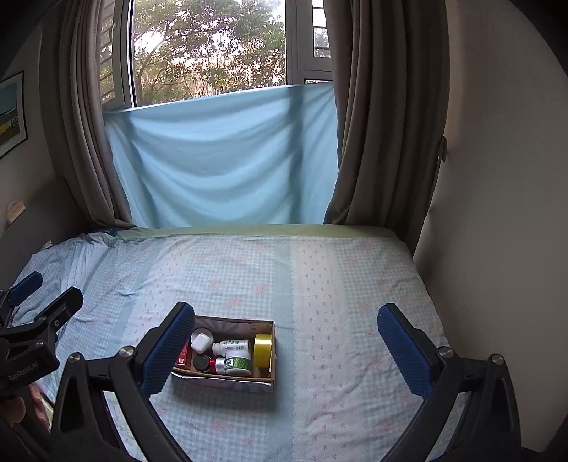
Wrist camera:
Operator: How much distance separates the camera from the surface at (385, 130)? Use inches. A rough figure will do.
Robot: Somewhere near 27 inches.
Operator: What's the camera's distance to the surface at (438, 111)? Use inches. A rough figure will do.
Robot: I'd estimate 23 inches.
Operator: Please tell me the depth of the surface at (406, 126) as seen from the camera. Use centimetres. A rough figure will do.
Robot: Roughly 68 centimetres from the viewpoint.
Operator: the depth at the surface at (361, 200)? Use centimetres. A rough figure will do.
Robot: Roughly 89 centimetres.
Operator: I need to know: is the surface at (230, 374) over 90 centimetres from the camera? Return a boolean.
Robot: False
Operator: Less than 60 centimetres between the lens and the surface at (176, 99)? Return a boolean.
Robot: False
